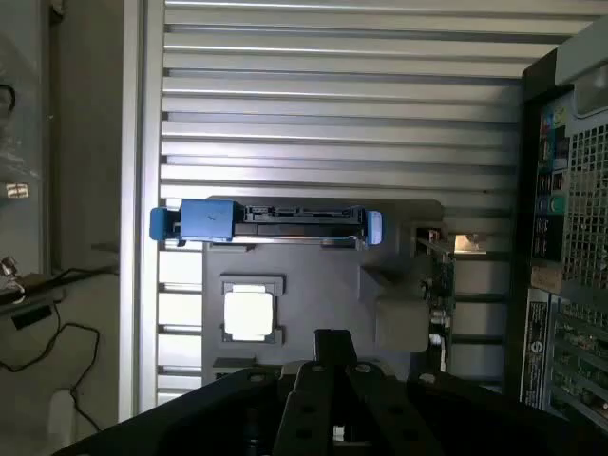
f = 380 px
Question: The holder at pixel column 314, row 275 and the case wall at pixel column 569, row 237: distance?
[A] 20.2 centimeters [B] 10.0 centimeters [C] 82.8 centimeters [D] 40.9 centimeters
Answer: [A]

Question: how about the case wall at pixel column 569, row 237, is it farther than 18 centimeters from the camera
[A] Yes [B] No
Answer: [A]

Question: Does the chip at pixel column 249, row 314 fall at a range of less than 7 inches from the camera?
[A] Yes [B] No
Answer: [B]

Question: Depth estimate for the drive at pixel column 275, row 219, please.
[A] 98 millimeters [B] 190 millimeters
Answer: [B]

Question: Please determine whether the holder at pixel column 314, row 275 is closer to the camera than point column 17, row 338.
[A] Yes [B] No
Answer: [A]

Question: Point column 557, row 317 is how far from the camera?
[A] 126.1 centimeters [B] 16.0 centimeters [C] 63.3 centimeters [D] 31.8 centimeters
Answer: [D]

